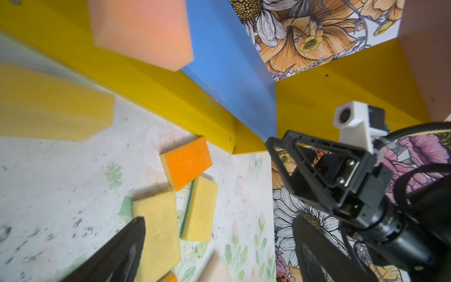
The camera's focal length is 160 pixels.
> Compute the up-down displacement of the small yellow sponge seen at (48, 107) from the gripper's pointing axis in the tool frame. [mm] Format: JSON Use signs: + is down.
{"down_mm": -53}
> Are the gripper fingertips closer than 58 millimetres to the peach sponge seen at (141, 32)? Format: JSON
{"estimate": false}
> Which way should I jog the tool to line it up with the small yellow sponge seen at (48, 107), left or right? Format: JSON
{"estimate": "left"}
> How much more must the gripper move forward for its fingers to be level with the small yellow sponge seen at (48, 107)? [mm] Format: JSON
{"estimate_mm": 50}
